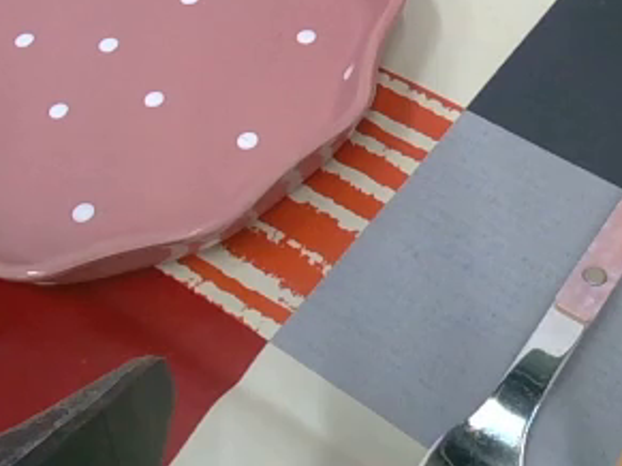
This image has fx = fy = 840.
Where along the depth axis is the pink-handled steel fork at [526, 413], counting from the camera (centimeters)?
=> 20.2
Work out how far the scalloped pink dotted plate at [80, 48] is from the point at [285, 127]. Measure in centimeters.
=> 7.9
Find the distance between the scalloped pink dotted plate at [80, 48] and the camera. Measure in centimeters.
=> 28.5
